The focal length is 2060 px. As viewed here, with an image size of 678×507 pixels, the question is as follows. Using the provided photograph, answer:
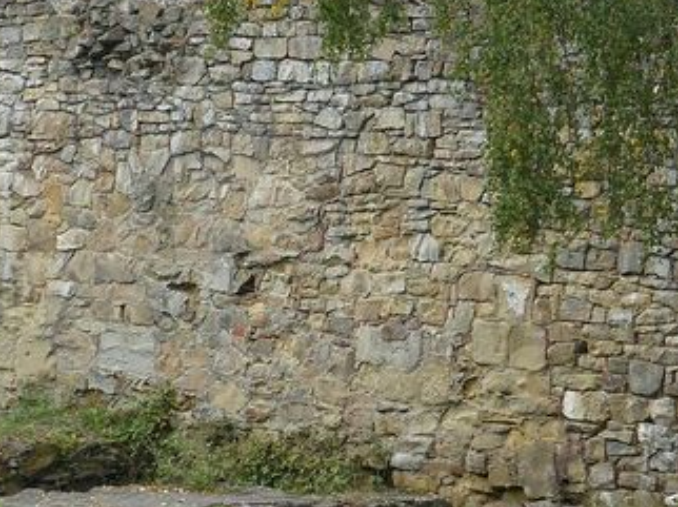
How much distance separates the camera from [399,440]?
1391 centimetres

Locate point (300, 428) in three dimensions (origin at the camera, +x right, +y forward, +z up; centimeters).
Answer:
(-27, 1432, -121)

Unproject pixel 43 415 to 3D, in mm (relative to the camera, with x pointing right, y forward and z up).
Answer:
(-2201, 15330, -1206)

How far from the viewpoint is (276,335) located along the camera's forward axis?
1454 cm

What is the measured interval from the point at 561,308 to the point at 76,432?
12.4ft

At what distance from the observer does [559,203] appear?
10918 mm

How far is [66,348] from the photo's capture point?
1553 centimetres

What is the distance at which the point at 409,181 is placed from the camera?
13912 millimetres

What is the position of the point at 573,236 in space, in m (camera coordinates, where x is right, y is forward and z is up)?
(1.43, 12.56, 0.10)

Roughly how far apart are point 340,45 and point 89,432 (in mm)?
4686

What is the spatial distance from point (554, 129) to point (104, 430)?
5.44 metres

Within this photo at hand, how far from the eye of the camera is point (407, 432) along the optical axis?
13.9 m

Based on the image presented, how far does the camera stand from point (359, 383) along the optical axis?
46.4 ft

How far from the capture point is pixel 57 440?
14470mm

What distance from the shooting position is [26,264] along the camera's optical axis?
51.8 ft

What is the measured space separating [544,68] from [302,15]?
13.8ft

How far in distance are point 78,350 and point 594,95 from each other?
5.71 metres

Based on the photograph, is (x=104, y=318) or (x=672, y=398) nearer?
(x=672, y=398)

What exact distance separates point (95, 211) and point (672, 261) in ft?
15.5
